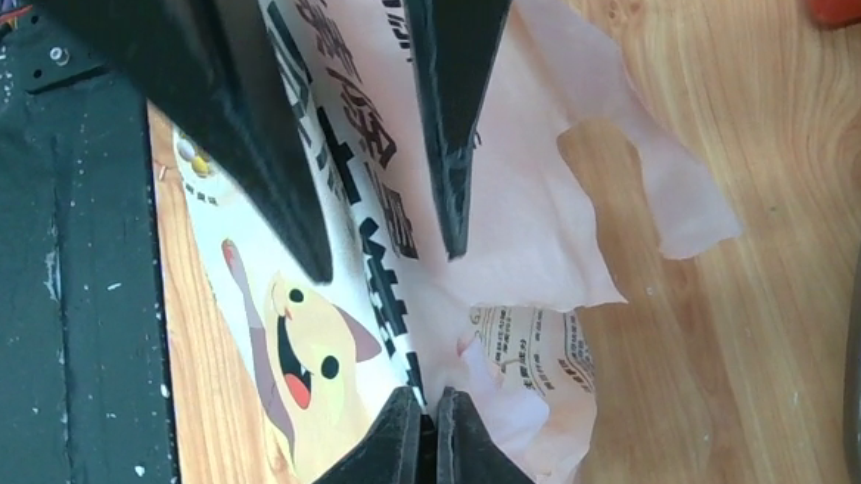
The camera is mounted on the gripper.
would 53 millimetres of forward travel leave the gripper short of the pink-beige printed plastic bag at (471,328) no
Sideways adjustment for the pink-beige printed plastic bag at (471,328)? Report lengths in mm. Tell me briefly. Looks like 17 millimetres to the right.
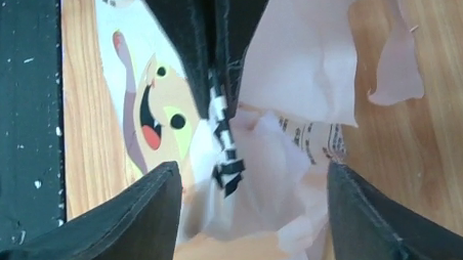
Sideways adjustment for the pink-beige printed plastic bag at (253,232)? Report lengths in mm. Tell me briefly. Looks like 6 millimetres to the right.
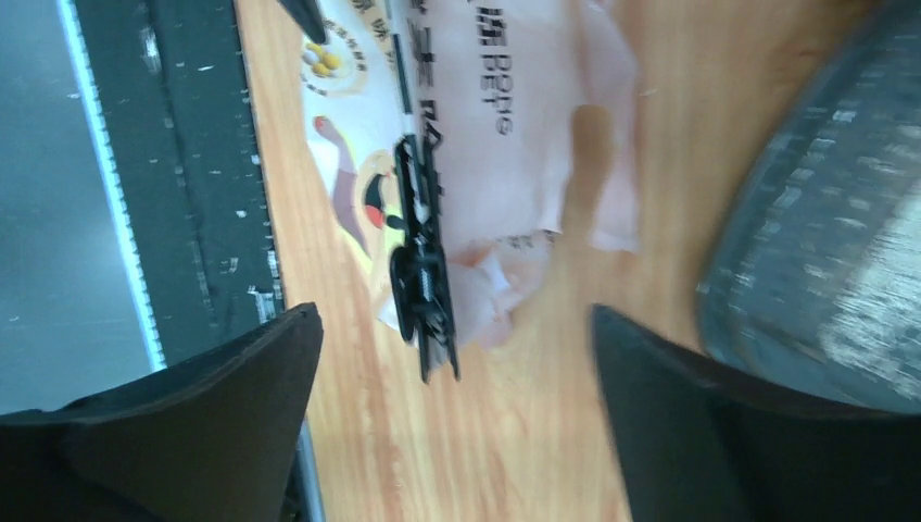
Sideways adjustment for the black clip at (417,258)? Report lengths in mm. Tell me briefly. Looks like 8 millimetres to the left.
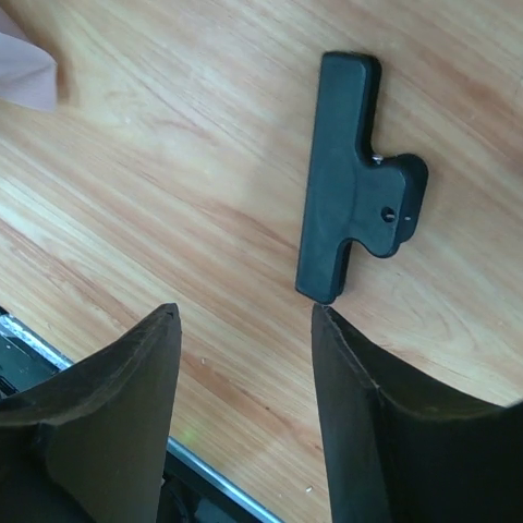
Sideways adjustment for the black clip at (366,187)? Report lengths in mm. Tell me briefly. Looks like 50 millimetres to the right.
